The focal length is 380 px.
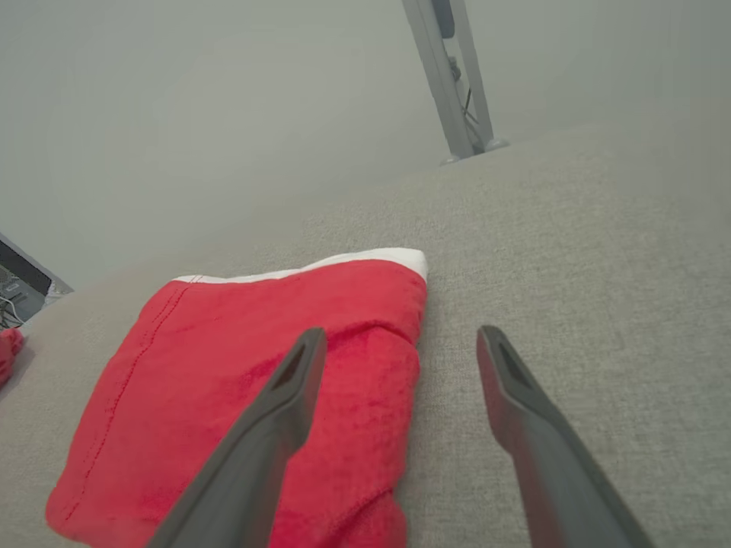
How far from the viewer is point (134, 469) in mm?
150

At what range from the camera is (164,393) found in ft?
0.55

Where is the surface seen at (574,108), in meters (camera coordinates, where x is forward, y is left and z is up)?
(0.538, -0.302, 0.241)

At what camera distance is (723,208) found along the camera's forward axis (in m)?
0.16

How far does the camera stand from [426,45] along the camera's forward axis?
0.52 meters

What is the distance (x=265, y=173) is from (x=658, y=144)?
0.59 m

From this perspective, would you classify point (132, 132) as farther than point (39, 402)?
Yes

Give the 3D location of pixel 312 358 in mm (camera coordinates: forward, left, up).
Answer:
(91, 13, -21)

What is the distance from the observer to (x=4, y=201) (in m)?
0.82

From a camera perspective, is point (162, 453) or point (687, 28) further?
point (687, 28)

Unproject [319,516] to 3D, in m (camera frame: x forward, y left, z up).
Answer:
(0.105, 0.014, -0.071)

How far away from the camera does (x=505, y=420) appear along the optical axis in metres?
0.08

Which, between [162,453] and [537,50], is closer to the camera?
[162,453]

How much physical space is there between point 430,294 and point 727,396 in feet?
0.42

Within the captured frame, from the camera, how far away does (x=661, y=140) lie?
0.22 metres

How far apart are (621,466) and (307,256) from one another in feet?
0.79

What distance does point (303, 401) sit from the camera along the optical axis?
8.1 cm

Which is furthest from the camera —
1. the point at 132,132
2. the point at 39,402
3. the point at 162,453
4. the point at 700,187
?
the point at 132,132

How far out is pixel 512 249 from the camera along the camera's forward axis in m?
0.20

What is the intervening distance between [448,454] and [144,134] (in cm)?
73.1

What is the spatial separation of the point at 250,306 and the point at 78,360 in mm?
243

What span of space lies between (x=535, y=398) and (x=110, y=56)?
2.441 ft

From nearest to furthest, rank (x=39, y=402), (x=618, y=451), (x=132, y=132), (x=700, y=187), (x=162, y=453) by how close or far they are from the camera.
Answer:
(x=618, y=451)
(x=162, y=453)
(x=700, y=187)
(x=39, y=402)
(x=132, y=132)
